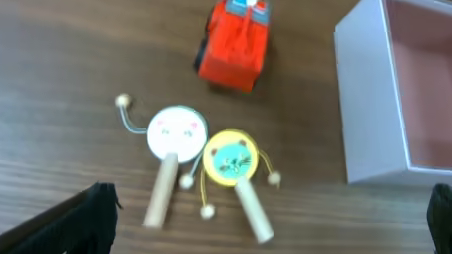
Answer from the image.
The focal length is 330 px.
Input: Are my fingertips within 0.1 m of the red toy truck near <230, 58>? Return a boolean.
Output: False
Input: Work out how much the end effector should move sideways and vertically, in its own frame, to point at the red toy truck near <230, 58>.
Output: Left: 0.036 m, then down: 0.027 m
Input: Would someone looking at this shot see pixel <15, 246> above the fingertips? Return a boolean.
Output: False
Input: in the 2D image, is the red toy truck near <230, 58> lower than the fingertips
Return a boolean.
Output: False
